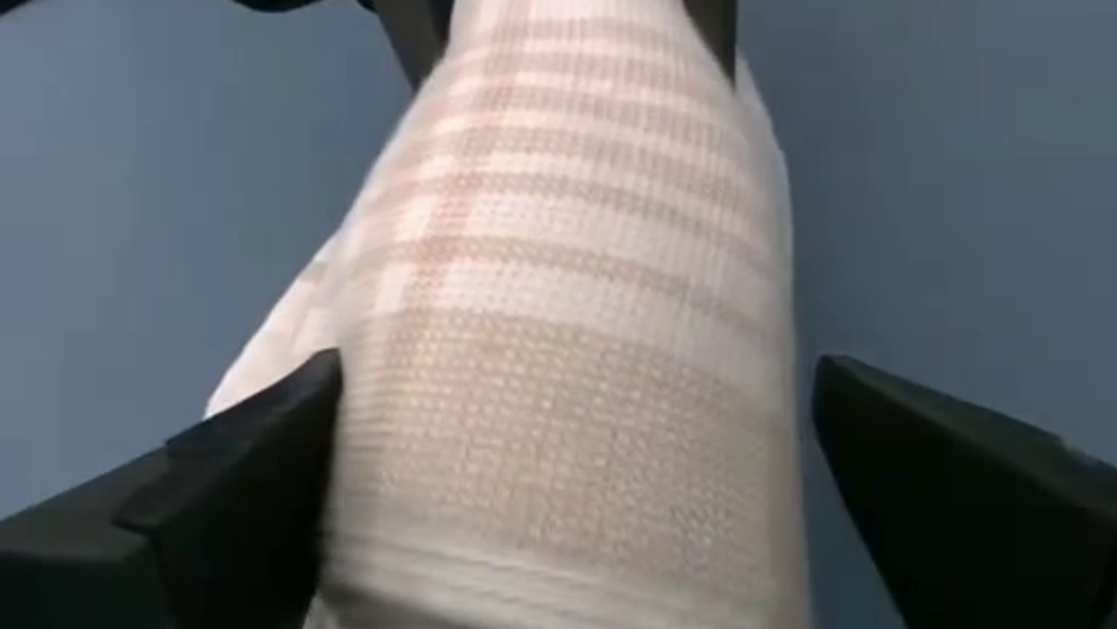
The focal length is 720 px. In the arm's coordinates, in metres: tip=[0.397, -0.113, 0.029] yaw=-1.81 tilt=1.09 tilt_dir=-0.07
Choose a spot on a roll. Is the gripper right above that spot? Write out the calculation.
Roll: pixel (577, 402)
Spot straight below the gripper: (593, 402)
Gap right in the image ≈ 0.002 m
Gap up in the image ≈ -0.013 m
Image right, in the arm's axes = (cos(yaw), sin(yaw)) = (cos(-1.81), sin(-1.81)) = (-0.237, -0.972)
Image up, in the arm's axes = (-sin(yaw), cos(yaw)) = (0.972, -0.237)
Move = gap right * image right + gap up * image up = 0.002 * (-0.237, -0.972) + (-0.013) * (0.972, -0.237) = (-0.013, 0.001) m
New position = tip + move = (0.397, -0.113) + (-0.013, 0.001) = (0.384, -0.112) m
Length of the move = sqrt((-0.013)^2 + 0.001^2) = 0.013 m
Lined up (within 0.02 m)? 0.013 < 0.02, so yes
